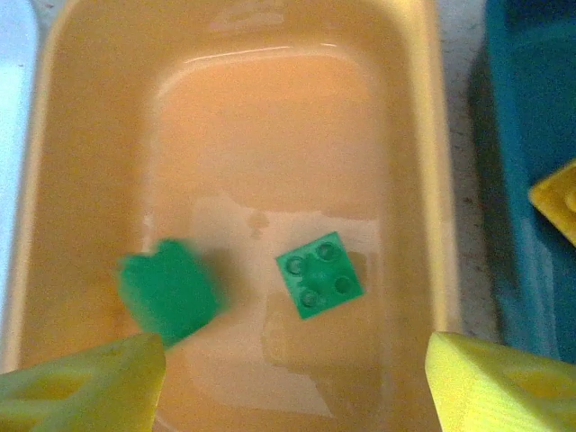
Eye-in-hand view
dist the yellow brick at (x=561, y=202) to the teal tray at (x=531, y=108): 5.6 cm
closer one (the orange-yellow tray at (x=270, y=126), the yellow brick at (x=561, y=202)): The yellow brick
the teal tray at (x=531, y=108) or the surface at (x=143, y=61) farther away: The surface at (x=143, y=61)
